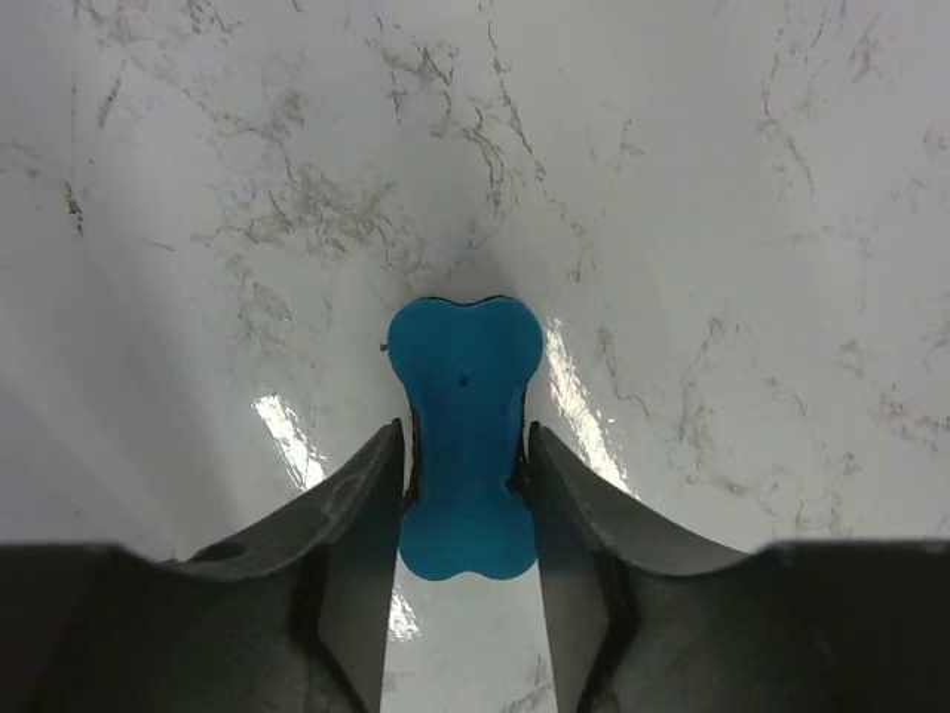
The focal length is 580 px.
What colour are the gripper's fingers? Dark grey or black
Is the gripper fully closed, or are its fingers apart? Partly open, fingers apart
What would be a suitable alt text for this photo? A gripper's two dark fingers are on either side of a blue bone-shaped object over a white marbled surface.
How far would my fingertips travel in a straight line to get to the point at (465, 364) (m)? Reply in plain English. The point at (465, 364) is 0.022 m away.
